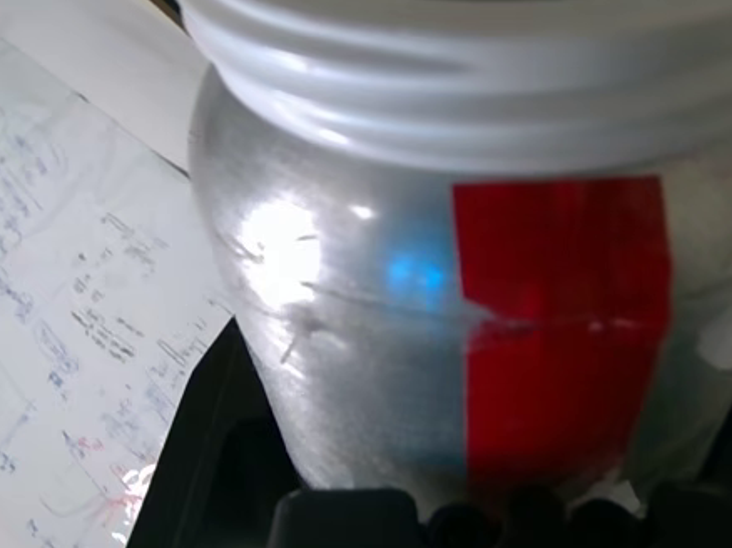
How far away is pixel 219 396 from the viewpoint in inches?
3.57

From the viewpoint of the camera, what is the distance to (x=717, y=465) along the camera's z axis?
0.278 feet

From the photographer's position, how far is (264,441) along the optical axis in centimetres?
8.9

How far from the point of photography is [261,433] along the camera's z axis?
89 mm

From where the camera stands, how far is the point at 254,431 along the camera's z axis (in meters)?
0.088

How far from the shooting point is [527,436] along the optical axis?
6.5 cm

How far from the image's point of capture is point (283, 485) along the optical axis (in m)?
0.092
